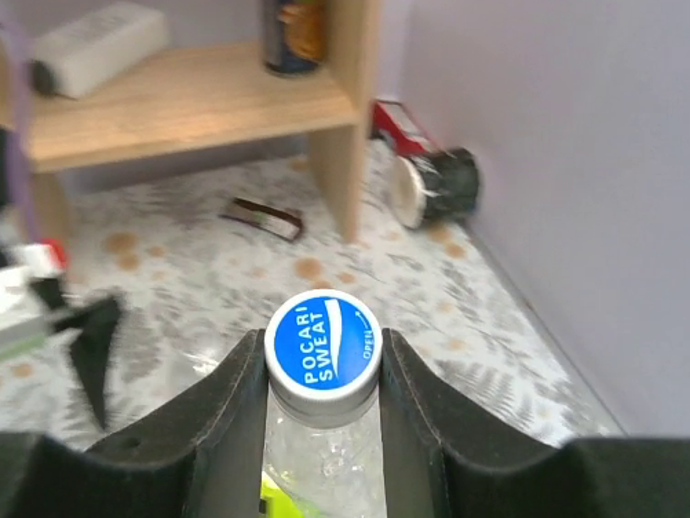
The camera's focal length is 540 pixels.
What distance separates point (x=440, y=75) from the camera?
83.2 centimetres
Identify whichever of point (x=76, y=397) and point (x=335, y=415) lies farther from the camera.
point (x=76, y=397)
What's the depth of point (x=124, y=266) in this frame?
72.0 centimetres
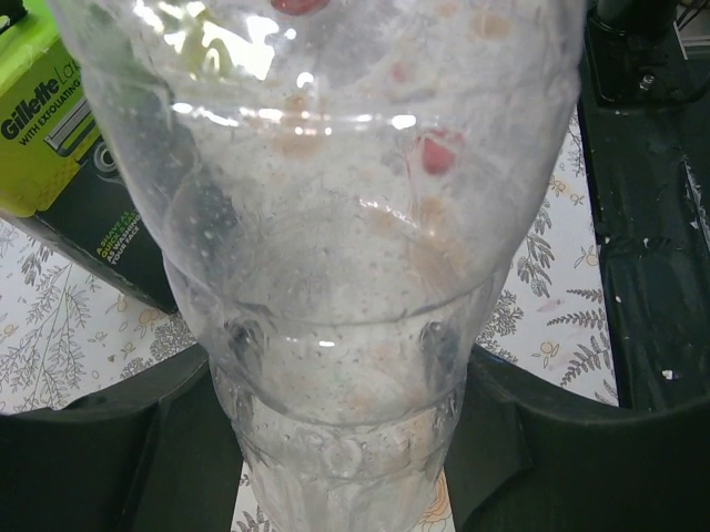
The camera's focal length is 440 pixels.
What distance separates point (x=666, y=81) from the camera?
35.0 centimetres
Identify whichever of point (x=293, y=411) and point (x=85, y=137) lies farther from the camera.
point (x=85, y=137)
What's the depth of point (x=261, y=274) in this frame?
7.5 centimetres
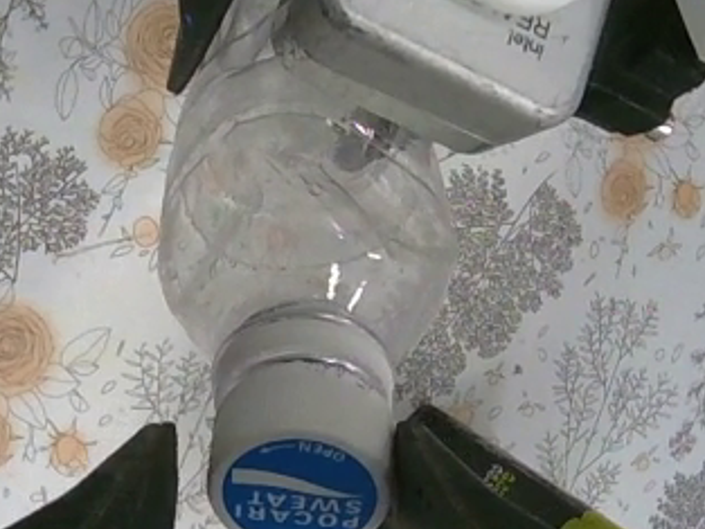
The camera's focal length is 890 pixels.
What distance separates point (x=701, y=338) from the camera?
49.6 centimetres
Identify whichever of point (x=66, y=433) and point (x=604, y=341) lies farther from the camera.
point (x=604, y=341)
What's the depth of point (x=440, y=485) in this frame?
10.8 centimetres
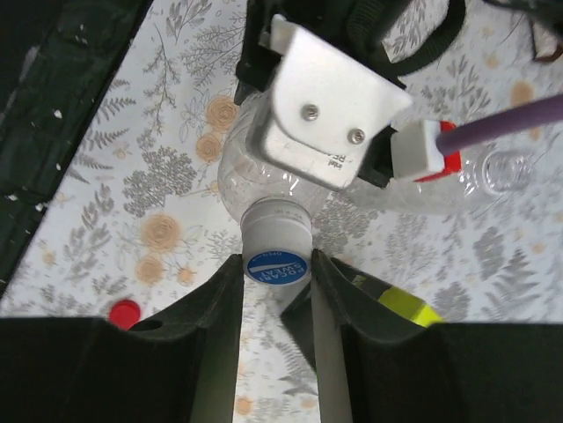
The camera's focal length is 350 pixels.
What distance separates point (x=255, y=240) from the camera?
14.5 centimetres
Identify whichever of point (x=116, y=34) and point (x=114, y=395) lies farther from the camera.
point (x=116, y=34)
What's the depth of point (x=209, y=228) in this frame?
38.5 centimetres
